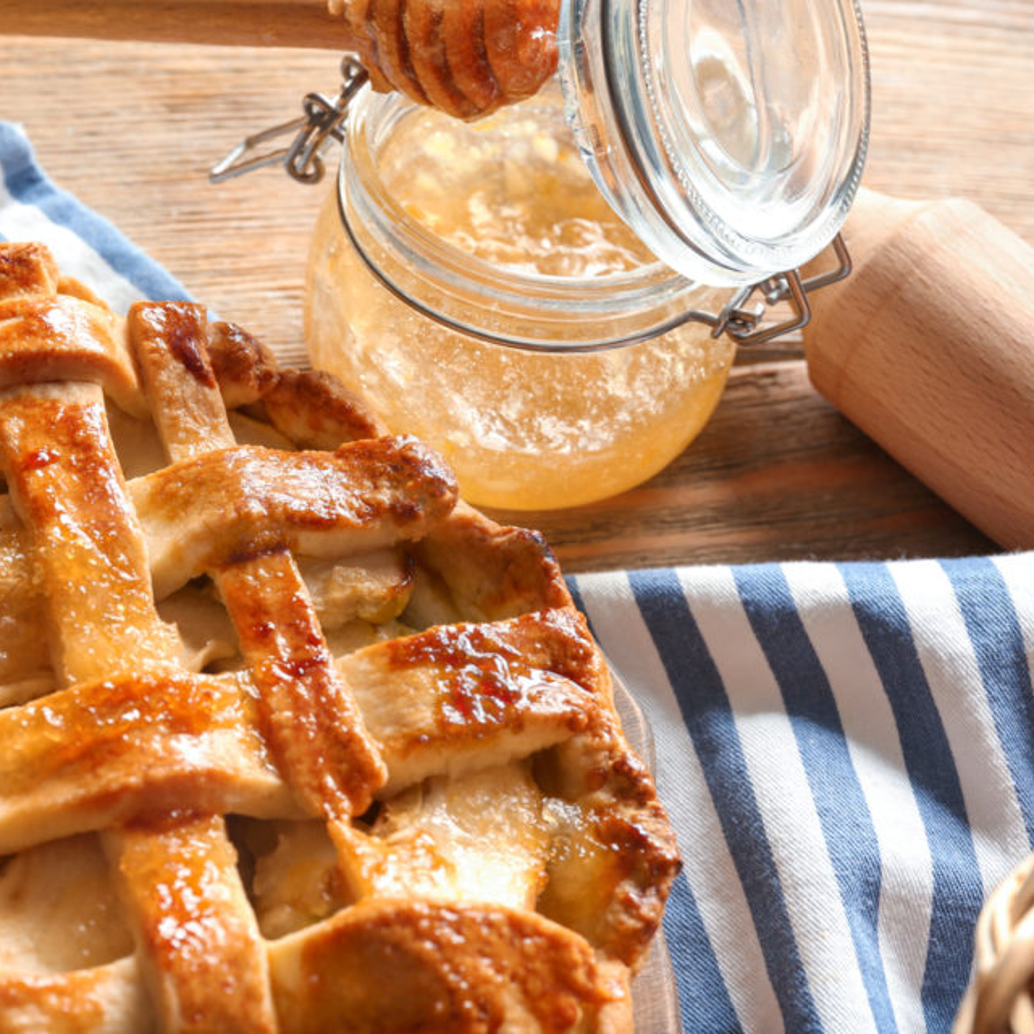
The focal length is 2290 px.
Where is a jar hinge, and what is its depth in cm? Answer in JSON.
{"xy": [304, 134], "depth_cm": 51.4}
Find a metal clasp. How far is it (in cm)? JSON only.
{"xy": [771, 296], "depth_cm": 50.4}
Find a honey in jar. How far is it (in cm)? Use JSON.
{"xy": [495, 290], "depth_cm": 48.3}
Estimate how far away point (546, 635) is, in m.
0.42
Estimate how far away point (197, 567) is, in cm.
41.5
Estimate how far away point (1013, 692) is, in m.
0.50
